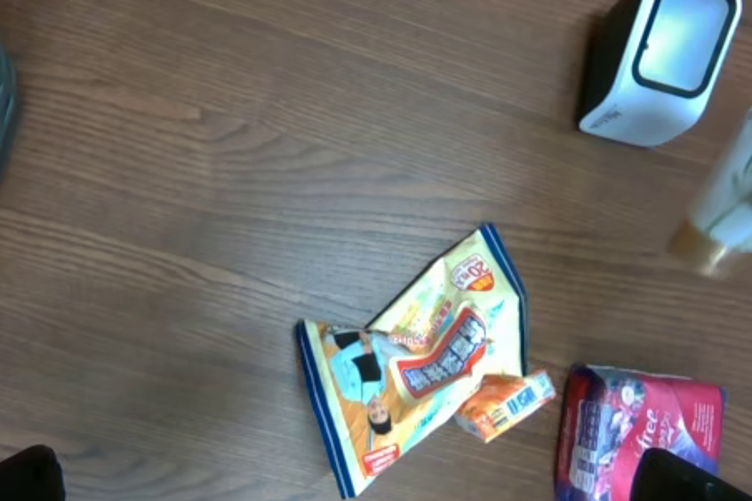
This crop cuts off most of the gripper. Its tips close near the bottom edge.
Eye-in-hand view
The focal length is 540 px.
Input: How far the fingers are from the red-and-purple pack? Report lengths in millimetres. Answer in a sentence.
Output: The straight-line distance between the gripper tips and the red-and-purple pack is 427 mm.
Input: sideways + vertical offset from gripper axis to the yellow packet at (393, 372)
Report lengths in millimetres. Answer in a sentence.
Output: Aligning the claw with the yellow packet at (393, 372) in gripper coordinates takes 42 mm right and 171 mm down.
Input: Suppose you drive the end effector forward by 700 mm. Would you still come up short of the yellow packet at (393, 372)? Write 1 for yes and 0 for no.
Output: 0
